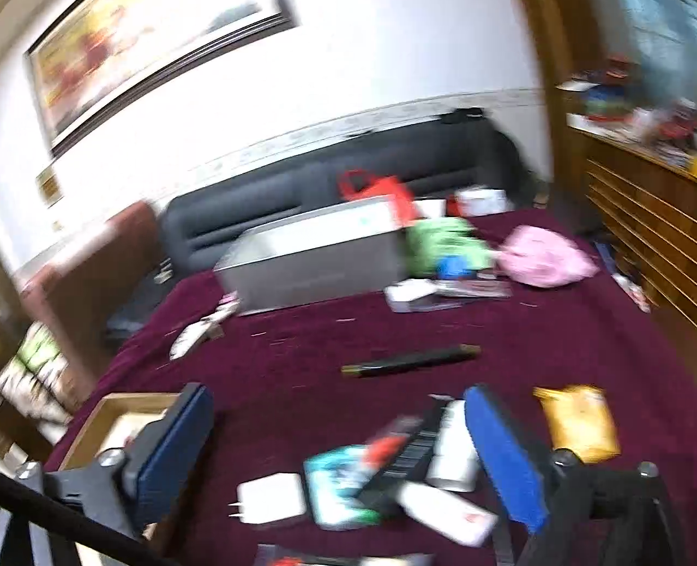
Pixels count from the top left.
In this image, which is closer: the spot at 175,473 or the spot at 564,64?
the spot at 175,473

Quick one: depth of the black marker located at 408,361?
approx. 36.6 centimeters

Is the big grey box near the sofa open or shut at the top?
Open at the top

Along the viewing direction, how far away is the yellow packet located at 580,421?
approx. 22.1 centimeters

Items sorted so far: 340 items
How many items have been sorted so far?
340 items

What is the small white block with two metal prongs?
A plug-in charger

If you measured from the camera, would the spot at 442,103 or the pink pouch located at 545,258 be closer?
the pink pouch located at 545,258

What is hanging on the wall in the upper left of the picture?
It is a framed picture.

